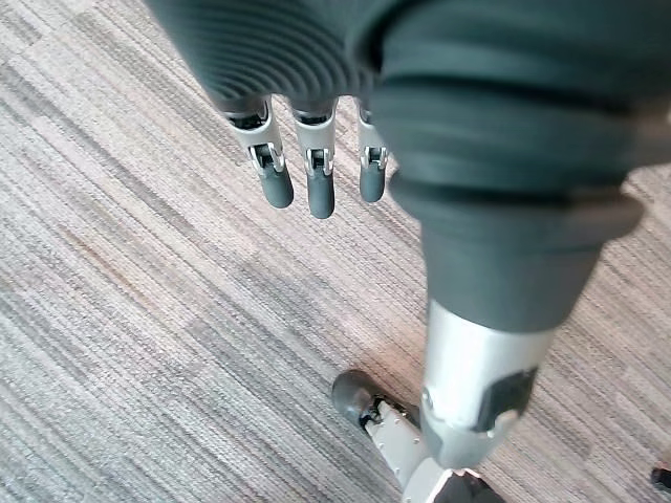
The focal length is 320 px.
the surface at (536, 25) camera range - 4.2cm
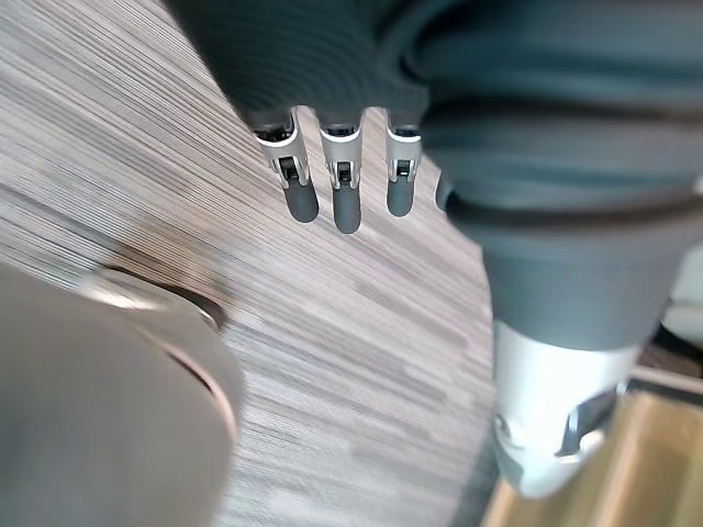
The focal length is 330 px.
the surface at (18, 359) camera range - 13.6cm
